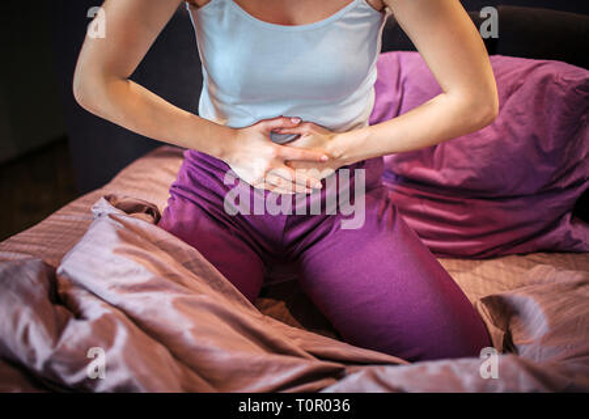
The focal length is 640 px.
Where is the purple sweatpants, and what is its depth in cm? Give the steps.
Position in the image: (331, 258)
Opposite edges: (172, 185), (488, 337)
Size in the image = sqrt((488 - 172)^2 + (337 - 185)^2) = 351 px
Real size: about 58.0 cm
Depth = focal length * real size / size in the image = 640 * 58.0 / 351 = 105.8 cm
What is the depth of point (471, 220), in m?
1.30
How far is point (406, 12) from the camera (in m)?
0.98
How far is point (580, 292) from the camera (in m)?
1.07
